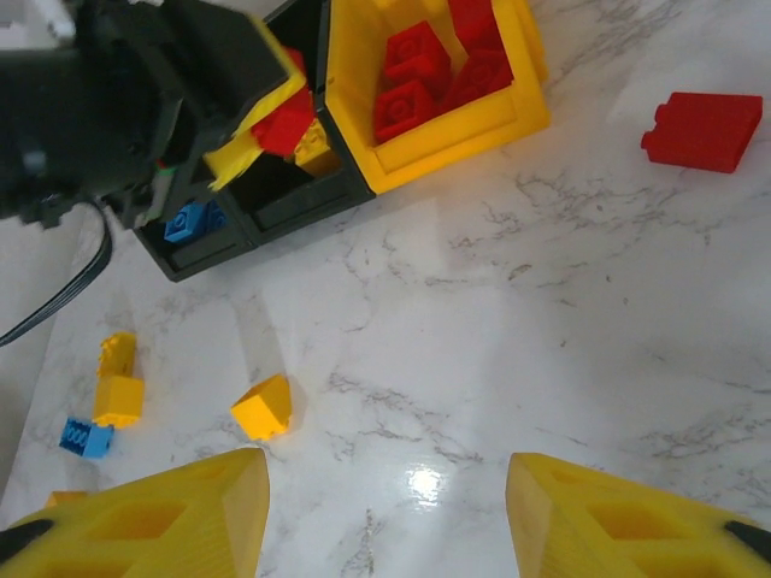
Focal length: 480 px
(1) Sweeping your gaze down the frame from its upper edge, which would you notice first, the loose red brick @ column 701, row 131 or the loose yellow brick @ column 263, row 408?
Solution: The loose red brick.
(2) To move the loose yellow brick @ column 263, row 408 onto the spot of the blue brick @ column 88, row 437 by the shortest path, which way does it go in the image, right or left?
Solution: Left.
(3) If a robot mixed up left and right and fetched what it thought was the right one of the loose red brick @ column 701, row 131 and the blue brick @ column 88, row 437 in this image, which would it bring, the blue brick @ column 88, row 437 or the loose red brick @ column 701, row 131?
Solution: The blue brick.
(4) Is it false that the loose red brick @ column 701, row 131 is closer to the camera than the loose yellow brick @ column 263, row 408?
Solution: No.
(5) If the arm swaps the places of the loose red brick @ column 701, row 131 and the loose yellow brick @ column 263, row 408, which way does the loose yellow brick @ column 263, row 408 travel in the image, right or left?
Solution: Right.
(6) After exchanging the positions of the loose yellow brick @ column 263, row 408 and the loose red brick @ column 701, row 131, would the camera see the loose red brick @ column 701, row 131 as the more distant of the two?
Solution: Yes.
